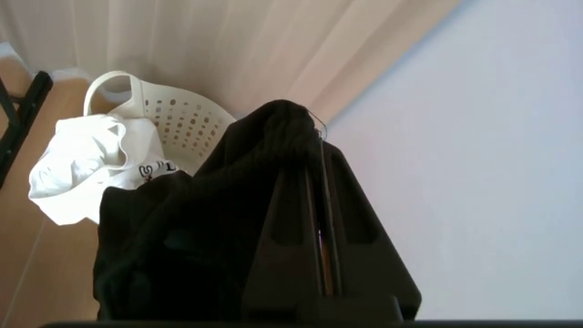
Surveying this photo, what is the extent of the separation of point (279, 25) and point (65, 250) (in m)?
0.840

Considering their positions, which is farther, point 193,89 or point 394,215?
point 193,89

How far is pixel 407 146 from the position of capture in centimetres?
81.1

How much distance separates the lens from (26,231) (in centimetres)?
76.5

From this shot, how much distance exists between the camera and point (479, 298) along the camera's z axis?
0.560 metres

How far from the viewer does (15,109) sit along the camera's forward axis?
2.848ft

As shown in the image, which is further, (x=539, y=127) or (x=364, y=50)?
(x=364, y=50)

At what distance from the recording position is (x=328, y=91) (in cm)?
105.2

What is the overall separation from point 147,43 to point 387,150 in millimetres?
790

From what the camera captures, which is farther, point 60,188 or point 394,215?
point 394,215

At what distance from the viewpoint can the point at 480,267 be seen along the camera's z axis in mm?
572

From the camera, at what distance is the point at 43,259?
2.486 ft

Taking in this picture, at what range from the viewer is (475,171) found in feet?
2.042

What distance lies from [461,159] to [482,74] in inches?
7.84

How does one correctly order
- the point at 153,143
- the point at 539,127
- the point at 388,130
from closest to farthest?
the point at 539,127 → the point at 153,143 → the point at 388,130

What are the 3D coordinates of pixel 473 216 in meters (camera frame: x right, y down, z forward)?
(0.379, 0.106, 0.607)

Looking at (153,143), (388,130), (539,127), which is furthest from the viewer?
(388,130)

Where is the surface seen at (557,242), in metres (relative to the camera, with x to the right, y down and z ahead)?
(0.436, 0.126, 0.476)

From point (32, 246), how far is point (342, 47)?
100.4cm

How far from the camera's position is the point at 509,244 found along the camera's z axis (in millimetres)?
536

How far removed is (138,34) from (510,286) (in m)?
1.071

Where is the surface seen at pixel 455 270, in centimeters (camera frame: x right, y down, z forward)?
(34.6, 22.0, 61.5)

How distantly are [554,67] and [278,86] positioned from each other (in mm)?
728
